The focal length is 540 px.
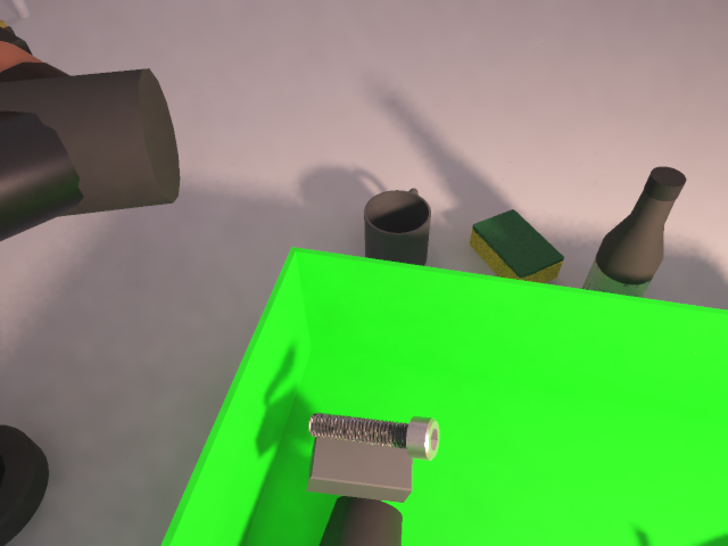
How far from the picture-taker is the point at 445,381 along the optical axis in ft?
2.002

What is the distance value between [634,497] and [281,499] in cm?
34.2

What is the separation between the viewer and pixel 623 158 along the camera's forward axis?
0.888 meters

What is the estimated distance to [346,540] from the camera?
0.428 meters

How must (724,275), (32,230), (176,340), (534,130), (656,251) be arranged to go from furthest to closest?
(534,130) > (32,230) > (724,275) > (176,340) > (656,251)

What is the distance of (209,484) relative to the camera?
0.394 meters

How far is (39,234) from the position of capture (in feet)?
2.602

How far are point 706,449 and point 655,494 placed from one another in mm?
81

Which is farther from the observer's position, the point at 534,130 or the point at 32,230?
the point at 534,130

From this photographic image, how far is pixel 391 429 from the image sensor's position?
411mm

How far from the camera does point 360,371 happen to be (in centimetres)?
62.2

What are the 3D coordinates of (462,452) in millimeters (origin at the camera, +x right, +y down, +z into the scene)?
(102, 185, 554)

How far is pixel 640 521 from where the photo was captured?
1.658ft

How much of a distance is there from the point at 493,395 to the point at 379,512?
8.25 inches

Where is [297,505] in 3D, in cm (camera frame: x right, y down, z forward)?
(-6.5, 22.6, 52.2)

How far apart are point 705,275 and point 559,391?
0.294 metres

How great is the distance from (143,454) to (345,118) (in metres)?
0.665

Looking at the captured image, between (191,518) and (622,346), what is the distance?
40.8 centimetres

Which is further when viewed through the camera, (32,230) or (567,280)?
(32,230)

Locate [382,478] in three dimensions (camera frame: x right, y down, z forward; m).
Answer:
(0.015, 0.165, 0.431)

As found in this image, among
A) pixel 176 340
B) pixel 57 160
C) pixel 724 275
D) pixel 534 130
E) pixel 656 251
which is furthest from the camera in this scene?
pixel 534 130

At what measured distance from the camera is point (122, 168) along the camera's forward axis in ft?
1.170
